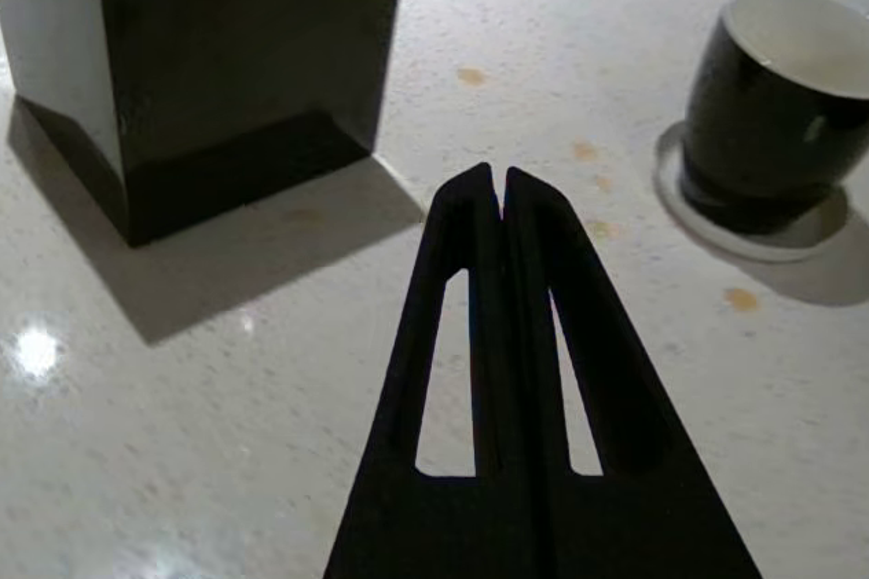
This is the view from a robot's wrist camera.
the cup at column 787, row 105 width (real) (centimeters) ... 8
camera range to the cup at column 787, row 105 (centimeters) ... 39
